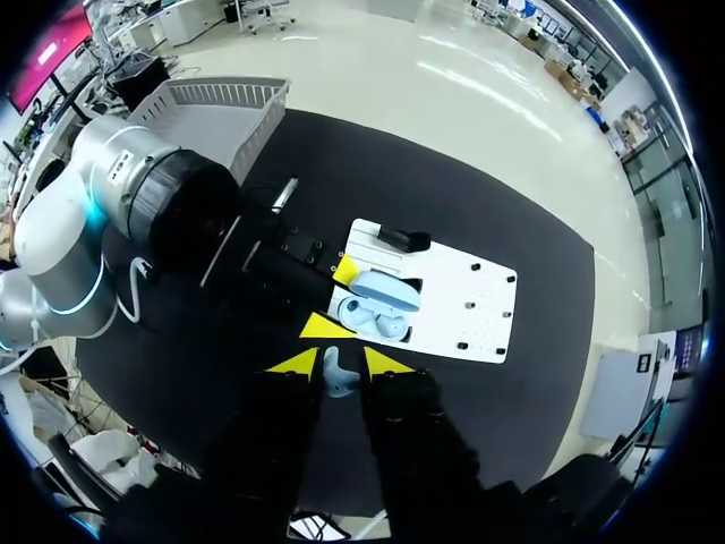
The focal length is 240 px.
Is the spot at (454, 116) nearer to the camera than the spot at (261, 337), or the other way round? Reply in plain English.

Of the spot at (261, 337) and the spot at (454, 116), the camera is closer to the spot at (261, 337).

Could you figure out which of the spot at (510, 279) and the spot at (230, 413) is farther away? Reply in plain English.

Between the spot at (510, 279) and the spot at (230, 413), the more distant from the lens is the spot at (510, 279).

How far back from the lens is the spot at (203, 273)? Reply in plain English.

Along the camera's viewing axis, the spot at (203, 273) is 146 millimeters out.

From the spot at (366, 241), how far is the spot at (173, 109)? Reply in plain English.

The distance separating the spot at (366, 241) and the spot at (173, 109) is roughly 540 millimeters.

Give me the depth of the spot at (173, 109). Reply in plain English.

The distance from the camera to the spot at (173, 109) is 352 millimeters.

